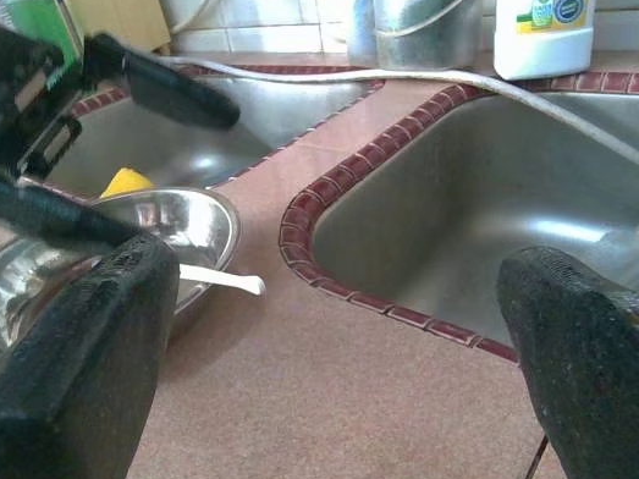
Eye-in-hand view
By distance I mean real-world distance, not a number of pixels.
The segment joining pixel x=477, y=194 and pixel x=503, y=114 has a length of 8.3 centimetres.
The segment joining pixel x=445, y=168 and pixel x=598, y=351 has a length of 40.0 centimetres.
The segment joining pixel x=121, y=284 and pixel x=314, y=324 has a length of 15.5 centimetres.
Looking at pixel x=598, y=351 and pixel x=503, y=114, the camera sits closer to pixel x=598, y=351.
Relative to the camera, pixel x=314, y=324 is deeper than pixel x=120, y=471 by 15.4 centimetres.
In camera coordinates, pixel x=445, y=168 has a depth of 45.4 centimetres.
